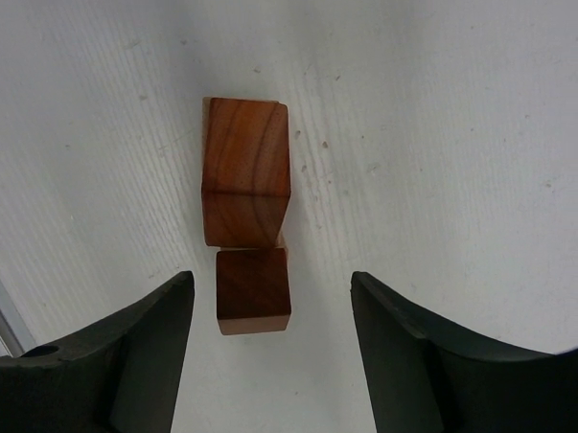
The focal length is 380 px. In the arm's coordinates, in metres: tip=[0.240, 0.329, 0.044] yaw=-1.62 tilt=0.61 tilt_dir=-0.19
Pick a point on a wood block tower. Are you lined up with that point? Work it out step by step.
Wood block tower: pixel (245, 180)
Spot straight below the gripper: (272, 257)
Gap right in the picture ≈ -0.011 m
Gap up in the picture ≈ 0.037 m
Picture right, in the arm's axes = (cos(yaw), sin(yaw)) = (cos(-1.62), sin(-1.62)) = (-0.049, -0.999)
Picture up, in the arm's axes = (-sin(yaw), cos(yaw)) = (0.999, -0.049)
Move = gap right * picture right + gap up * picture up = -0.011 * (-0.049, -0.999) + 0.037 * (0.999, -0.049) = (0.038, 0.009) m
Target = tip + move = (0.240, 0.329) + (0.038, 0.009) = (0.278, 0.338) m
Length of the move = sqrt(0.038^2 + 0.009^2) = 0.039 m
Lined up (within 0.02 m)? 0.039 >= 0.02, so no
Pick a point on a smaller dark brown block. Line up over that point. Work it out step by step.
Smaller dark brown block: pixel (252, 291)
Spot straight below the gripper: (272, 257)
Gap right in the picture ≈ -0.009 m
Gap up in the picture ≈ -0.014 m
Picture right, in the arm's axes = (cos(yaw), sin(yaw)) = (cos(-1.62), sin(-1.62)) = (-0.049, -0.999)
Picture up, in the arm's axes = (-sin(yaw), cos(yaw)) = (0.999, -0.049)
Move = gap right * picture right + gap up * picture up = -0.009 * (-0.049, -0.999) + (-0.014) * (0.999, -0.049) = (-0.014, 0.010) m
Target = tip + move = (0.240, 0.329) + (-0.014, 0.010) = (0.226, 0.339) m
Length of the move = sqrt((-0.014)^2 + 0.010^2) = 0.017 m
Lined up before the move (within 0.02 m)? 0.017 < 0.02, so yes
